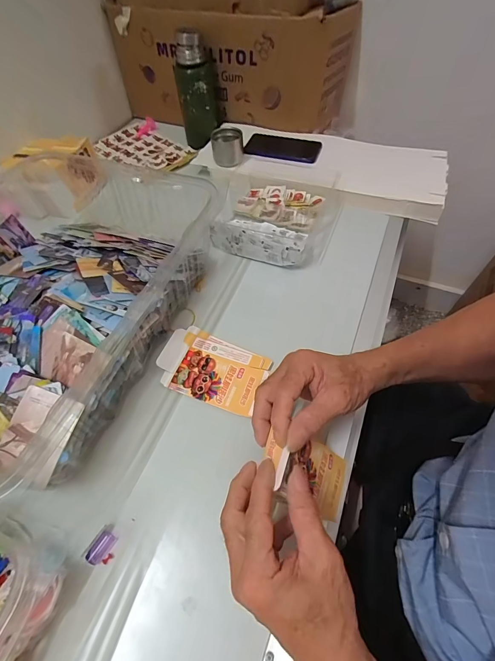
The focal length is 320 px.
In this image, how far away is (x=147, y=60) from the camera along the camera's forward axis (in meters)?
0.777

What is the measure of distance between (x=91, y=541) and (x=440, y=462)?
39.2 centimetres

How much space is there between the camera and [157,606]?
12.01 inches

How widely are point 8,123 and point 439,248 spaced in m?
1.421

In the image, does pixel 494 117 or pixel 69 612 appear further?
pixel 494 117

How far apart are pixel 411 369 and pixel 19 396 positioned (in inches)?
16.28

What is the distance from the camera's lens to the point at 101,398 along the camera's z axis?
352mm

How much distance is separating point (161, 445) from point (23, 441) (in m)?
0.138

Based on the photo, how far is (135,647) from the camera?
293 millimetres

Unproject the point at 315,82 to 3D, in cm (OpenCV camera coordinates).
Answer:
(15.3, -55.6, 72.7)

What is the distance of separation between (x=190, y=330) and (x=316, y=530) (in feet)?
0.991

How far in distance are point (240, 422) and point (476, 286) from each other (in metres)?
0.987

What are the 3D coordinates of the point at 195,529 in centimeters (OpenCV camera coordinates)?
(-5.4, 20.6, 33.5)

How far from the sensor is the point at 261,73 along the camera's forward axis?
713 mm

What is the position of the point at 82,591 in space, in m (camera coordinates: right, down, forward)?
(-0.160, 0.253, 0.315)

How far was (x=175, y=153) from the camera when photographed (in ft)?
2.558

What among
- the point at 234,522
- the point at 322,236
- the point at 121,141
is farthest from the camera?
the point at 121,141

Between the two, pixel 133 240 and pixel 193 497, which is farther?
pixel 133 240

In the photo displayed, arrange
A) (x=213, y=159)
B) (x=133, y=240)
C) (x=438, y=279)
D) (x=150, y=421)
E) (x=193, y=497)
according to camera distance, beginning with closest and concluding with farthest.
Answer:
(x=193, y=497) → (x=150, y=421) → (x=133, y=240) → (x=213, y=159) → (x=438, y=279)

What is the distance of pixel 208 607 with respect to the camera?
0.300 metres

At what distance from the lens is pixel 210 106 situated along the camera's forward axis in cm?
73.8

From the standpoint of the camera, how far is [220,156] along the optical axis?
0.662 metres
